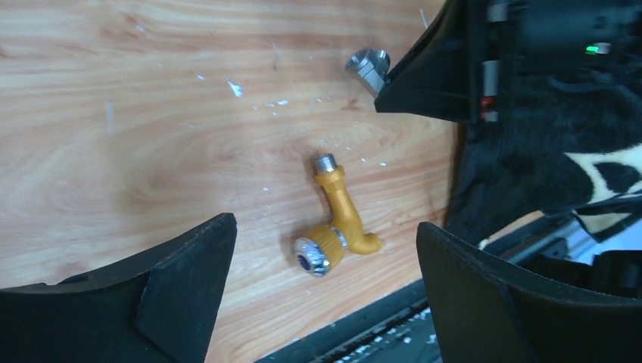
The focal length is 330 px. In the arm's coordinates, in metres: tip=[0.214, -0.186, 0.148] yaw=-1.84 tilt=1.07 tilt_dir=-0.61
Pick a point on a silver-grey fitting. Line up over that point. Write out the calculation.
Silver-grey fitting: at (369, 63)
Spot straight below the gripper: (240, 220)
Gap right in the image ≈ 0.071 m
Gap up in the image ≈ 0.121 m
Image right, in the arm's axes = (cos(yaw), sin(yaw)) = (cos(-1.84), sin(-1.84)) = (-0.266, -0.964)
Image up, in the arm's axes = (-sin(yaw), cos(yaw)) = (0.964, -0.266)
Move = gap right * image right + gap up * image up = 0.071 * (-0.266, -0.964) + 0.121 * (0.964, -0.266) = (0.098, -0.101) m
Goal = tip + move = (0.214, -0.186) + (0.098, -0.101) = (0.312, -0.287) m
Length of the move = sqrt(0.098^2 + (-0.101)^2) = 0.141 m
Lined up already (within 0.02 m)? 0.141 >= 0.02, so no
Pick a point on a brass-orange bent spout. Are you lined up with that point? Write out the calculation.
Brass-orange bent spout: at (322, 246)
Spot straight below the gripper: (240, 220)
Gap right in the image ≈ 0.058 m
Gap up in the image ≈ -0.020 m
Image right, in the arm's axes = (cos(yaw), sin(yaw)) = (cos(-1.84), sin(-1.84)) = (-0.266, -0.964)
Image up, in the arm's axes = (-sin(yaw), cos(yaw)) = (0.964, -0.266)
Move = gap right * image right + gap up * image up = 0.058 * (-0.266, -0.964) + (-0.020) * (0.964, -0.266) = (-0.035, -0.051) m
Goal = tip + move = (0.214, -0.186) + (-0.035, -0.051) = (0.179, -0.237) m
Length of the move = sqrt((-0.035)^2 + (-0.051)^2) = 0.062 m
Lined up (within 0.02 m)? 0.062 >= 0.02, so no
